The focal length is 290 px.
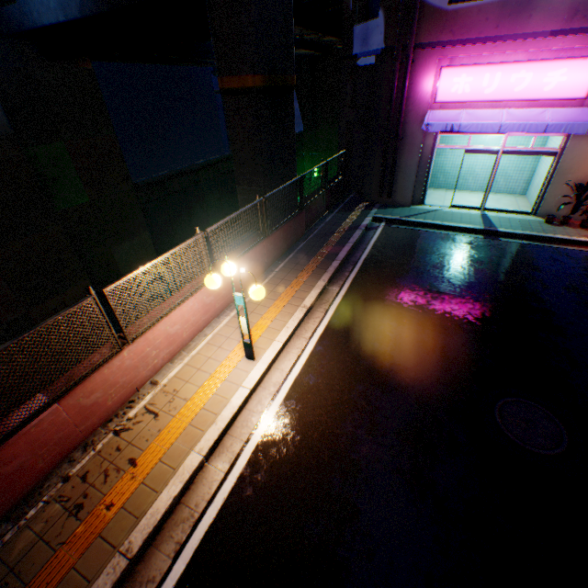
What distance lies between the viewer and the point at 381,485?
173 inches

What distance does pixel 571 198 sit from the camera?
10812 mm

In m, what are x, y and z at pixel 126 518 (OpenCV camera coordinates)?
(-2.28, 3.06, 4.00)

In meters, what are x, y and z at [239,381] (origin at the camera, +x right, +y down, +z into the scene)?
(-1.08, 1.73, 5.81)

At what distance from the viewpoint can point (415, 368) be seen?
615 cm

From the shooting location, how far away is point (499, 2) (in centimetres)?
922

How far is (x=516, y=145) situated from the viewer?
43.9 feet

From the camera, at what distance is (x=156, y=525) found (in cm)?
395

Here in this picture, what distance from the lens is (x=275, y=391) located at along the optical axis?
582 cm

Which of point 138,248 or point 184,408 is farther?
point 138,248

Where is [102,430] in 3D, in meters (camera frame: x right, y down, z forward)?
(-3.29, 2.34, 5.05)

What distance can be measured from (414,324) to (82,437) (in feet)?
23.3

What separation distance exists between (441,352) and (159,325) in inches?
236

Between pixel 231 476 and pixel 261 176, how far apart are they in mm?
9773

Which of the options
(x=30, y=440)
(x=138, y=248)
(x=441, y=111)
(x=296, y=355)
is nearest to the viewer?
(x=30, y=440)

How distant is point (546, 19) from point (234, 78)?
32.0ft

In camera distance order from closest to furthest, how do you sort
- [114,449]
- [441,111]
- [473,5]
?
[114,449], [473,5], [441,111]

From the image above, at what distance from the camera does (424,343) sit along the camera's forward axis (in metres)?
6.75

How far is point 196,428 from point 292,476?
180cm

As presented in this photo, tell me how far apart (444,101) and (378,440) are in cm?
1230

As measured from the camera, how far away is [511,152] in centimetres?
1136

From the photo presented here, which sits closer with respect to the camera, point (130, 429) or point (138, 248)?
point (130, 429)

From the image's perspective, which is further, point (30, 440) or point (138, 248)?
point (138, 248)
